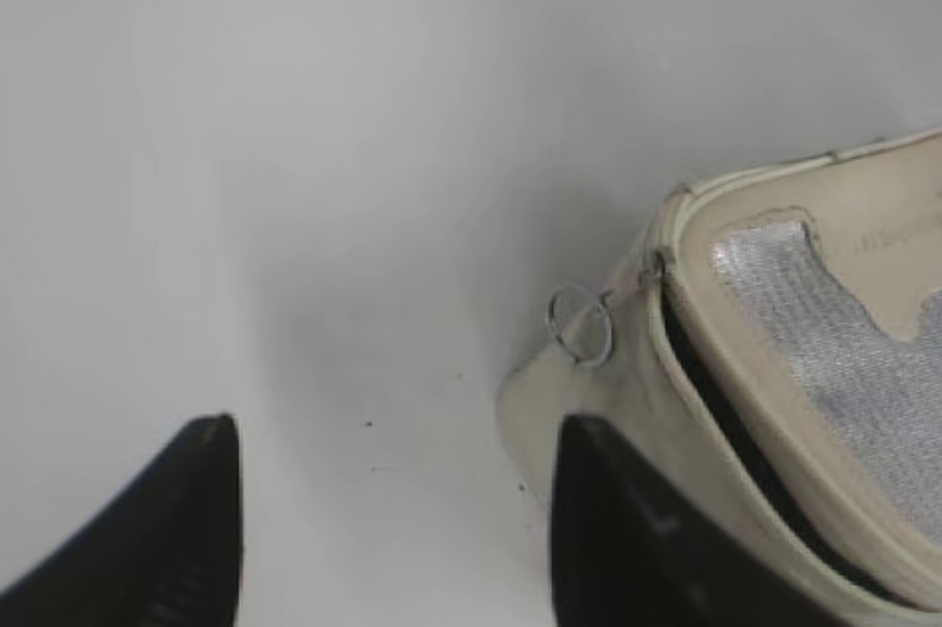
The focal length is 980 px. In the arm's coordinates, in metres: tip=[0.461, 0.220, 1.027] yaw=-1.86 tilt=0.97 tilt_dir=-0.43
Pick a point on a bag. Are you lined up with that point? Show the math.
Bag: pixel (616, 395)
Spot straight below the gripper: below the image
Error right in the image: about 0.110 m
Error up in the image: about 0.094 m
Image right, in the arm's axes = (cos(yaw), sin(yaw)) = (cos(-1.86), sin(-1.86)) = (-0.285, -0.958)
Image up, in the arm's axes = (-sin(yaw), cos(yaw)) = (0.958, -0.285)
Move = error right * image right + error up * image up = 0.110 * (-0.285, -0.958) + 0.094 * (0.958, -0.285) = (0.059, -0.132) m
Goal = tip + move = (0.461, 0.220) + (0.059, -0.132) = (0.520, 0.088) m
Length of the move = sqrt(0.059^2 + (-0.132)^2) = 0.145 m
Lined up (within 0.02 m)? 0.145 >= 0.02, so no
